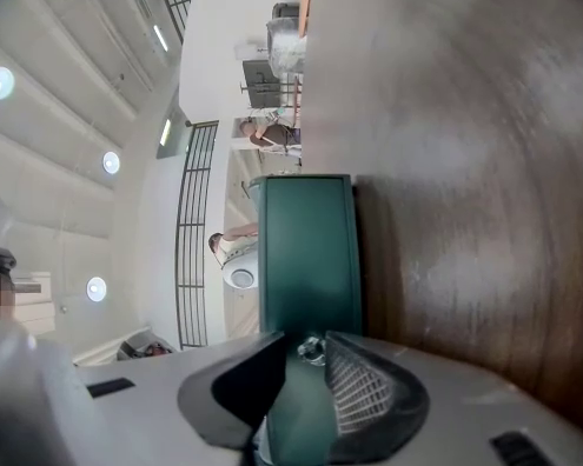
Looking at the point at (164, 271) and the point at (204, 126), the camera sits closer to the point at (164, 271).
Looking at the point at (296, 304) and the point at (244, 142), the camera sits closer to the point at (296, 304).
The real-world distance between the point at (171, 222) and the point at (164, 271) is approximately 1.26 m.
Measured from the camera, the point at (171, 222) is 4.22 m away.
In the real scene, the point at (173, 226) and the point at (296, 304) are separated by 5.13 m, point to point.
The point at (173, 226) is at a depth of 4.21 m.
